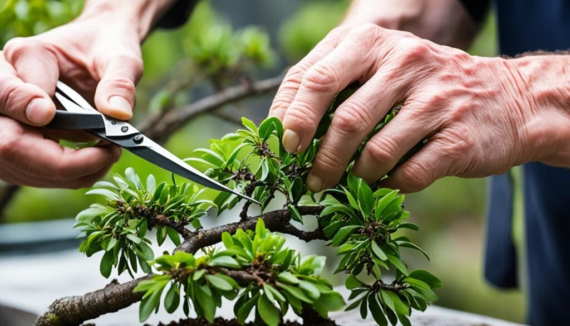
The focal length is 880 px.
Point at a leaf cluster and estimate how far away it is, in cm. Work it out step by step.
Location: (136, 219)
Edges: (79, 247), (202, 190)
Apparent size = sqrt((202 - 79)^2 + (247 - 190)^2) = 136 px
Real size: about 7.3 cm
Depth = focal length * real size / apparent size = 880 * 7.3 / 136 = 47.2 cm
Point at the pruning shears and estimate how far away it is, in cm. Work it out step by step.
Location: (123, 137)
Edges: (56, 98), (258, 203)
Apparent size = sqrt((258 - 56)^2 + (203 - 98)^2) = 228 px
Real size: about 13.1 cm
Depth = focal length * real size / apparent size = 880 * 13.1 / 228 = 50.6 cm
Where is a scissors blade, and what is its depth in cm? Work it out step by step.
Location: (178, 166)
Edges: (124, 147), (259, 203)
Apparent size = sqrt((259 - 124)^2 + (203 - 147)^2) = 146 px
Real size: about 8.0 cm
Depth = focal length * real size / apparent size = 880 * 8.0 / 146 = 48.2 cm
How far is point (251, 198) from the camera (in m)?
0.482
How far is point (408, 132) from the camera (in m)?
0.473
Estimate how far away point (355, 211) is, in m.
0.471
